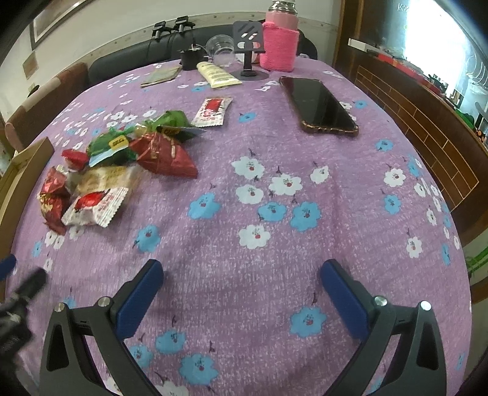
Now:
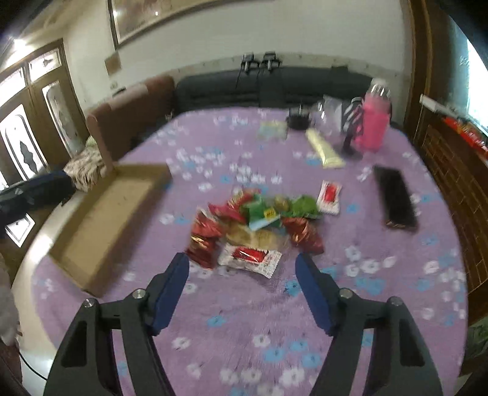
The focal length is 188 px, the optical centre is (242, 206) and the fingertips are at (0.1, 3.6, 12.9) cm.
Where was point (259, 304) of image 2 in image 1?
[104, 272]
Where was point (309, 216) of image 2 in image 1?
[166, 130]
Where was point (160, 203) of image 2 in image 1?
[39, 180]
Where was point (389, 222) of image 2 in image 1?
[309, 125]
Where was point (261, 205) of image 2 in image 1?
[111, 137]
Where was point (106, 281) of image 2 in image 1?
out of view
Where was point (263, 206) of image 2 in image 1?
[112, 138]
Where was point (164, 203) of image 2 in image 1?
[42, 178]
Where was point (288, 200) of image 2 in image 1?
[147, 123]
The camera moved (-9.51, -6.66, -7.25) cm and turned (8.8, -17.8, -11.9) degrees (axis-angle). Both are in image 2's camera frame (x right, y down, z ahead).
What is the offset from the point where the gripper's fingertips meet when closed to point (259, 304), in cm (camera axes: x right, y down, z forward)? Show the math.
In image 1: (104, 272)
Lens distortion: too large to triangulate
Depth ≈ 19.8 cm
Right of the camera ≈ 1.9 cm
Down from the camera ≈ 11.5 cm
From the fingertips = (right, down, depth) - fingertips = (1.9, 11.5, 19.8) - (0.1, 3.6, 12.9) = (1.8, 7.9, 6.9) cm
Between the fingers? no
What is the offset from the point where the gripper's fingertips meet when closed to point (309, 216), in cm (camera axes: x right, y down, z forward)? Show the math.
In image 1: (166, 130)
Lens distortion: too large to triangulate
Depth ≈ 25.1 cm
Right of the camera ≈ 9.3 cm
Down from the camera ≈ 1.5 cm
From the fingertips = (right, down, depth) - fingertips = (9.3, 1.5, 25.1) - (0.1, 3.6, 12.9) = (9.2, -2.1, 12.2) cm
Between the fingers? no
